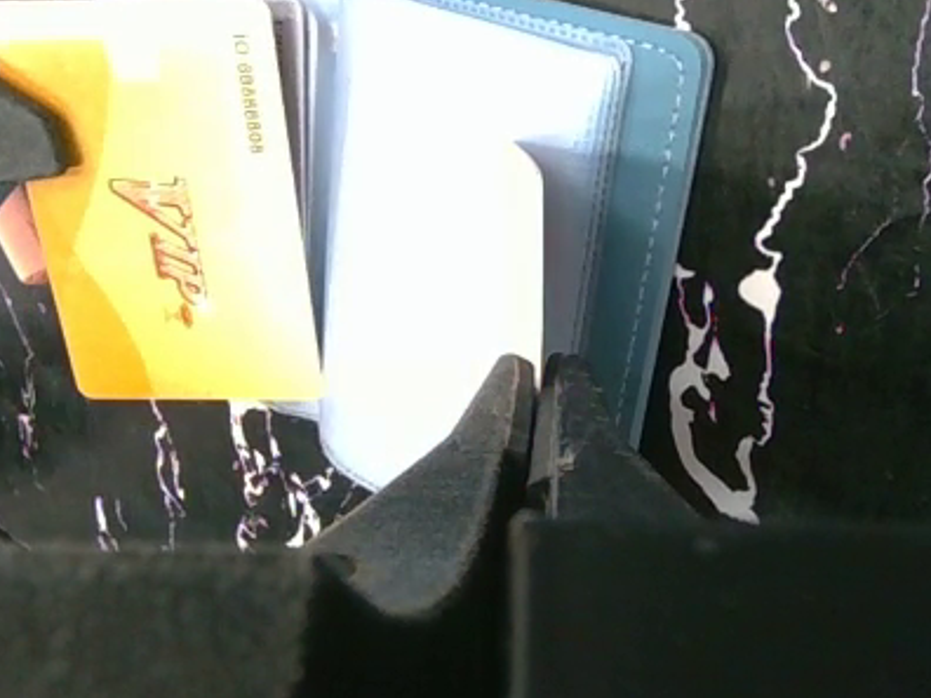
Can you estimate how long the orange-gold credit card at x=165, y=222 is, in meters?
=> about 0.083 meters
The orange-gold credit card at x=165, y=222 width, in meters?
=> about 0.054 meters
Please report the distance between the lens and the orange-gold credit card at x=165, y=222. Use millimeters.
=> about 203 millimeters
